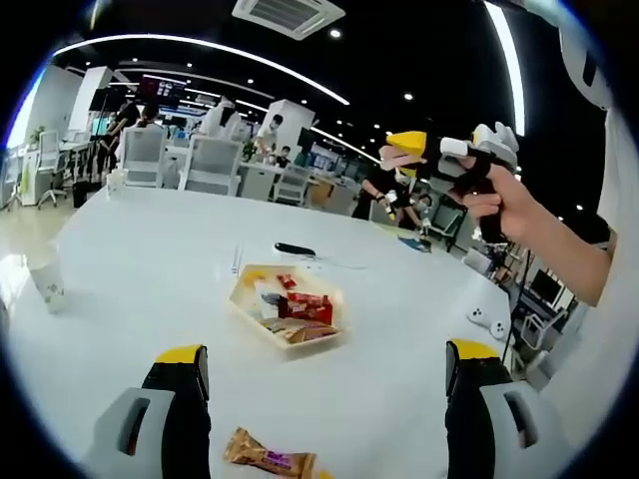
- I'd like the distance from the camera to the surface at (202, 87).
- Close to 3.791 m.
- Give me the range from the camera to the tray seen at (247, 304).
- 0.315 m or so.
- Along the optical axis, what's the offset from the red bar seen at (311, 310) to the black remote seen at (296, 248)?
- Around 0.225 m deeper.
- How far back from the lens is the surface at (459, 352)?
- I'd say 0.082 m.
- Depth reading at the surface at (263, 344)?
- It's roughly 0.269 m from the lens.
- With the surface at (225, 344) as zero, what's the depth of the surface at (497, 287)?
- 1.012 m more distance.
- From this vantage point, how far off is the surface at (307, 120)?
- I'd say 4.898 m.
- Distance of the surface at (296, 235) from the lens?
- Close to 0.719 m.
